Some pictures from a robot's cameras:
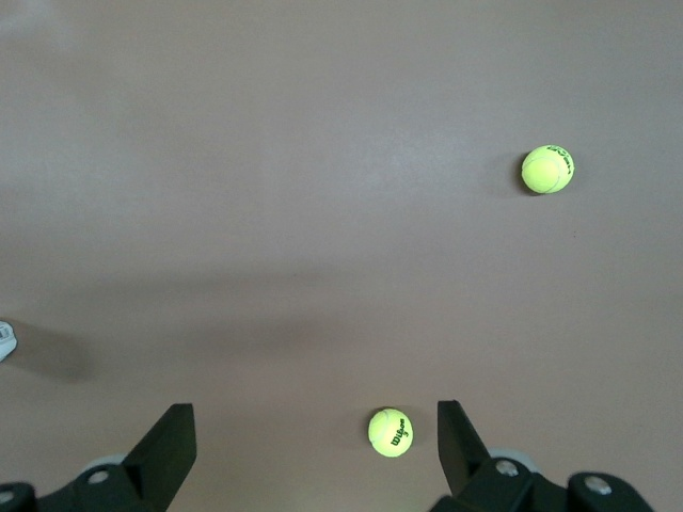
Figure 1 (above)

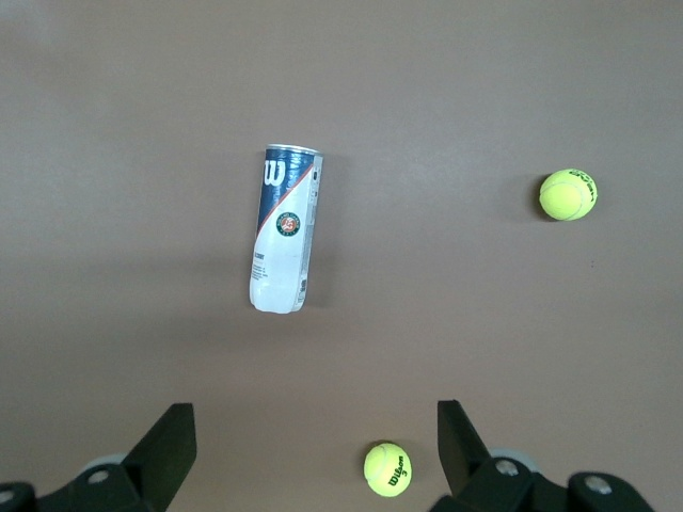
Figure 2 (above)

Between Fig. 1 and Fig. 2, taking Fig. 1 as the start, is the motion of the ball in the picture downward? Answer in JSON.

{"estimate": "no"}

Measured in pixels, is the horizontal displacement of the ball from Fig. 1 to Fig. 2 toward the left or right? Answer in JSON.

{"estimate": "right"}

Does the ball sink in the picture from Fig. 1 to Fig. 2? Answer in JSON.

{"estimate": "no"}

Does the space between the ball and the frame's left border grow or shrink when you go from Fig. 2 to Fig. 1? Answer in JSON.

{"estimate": "shrink"}

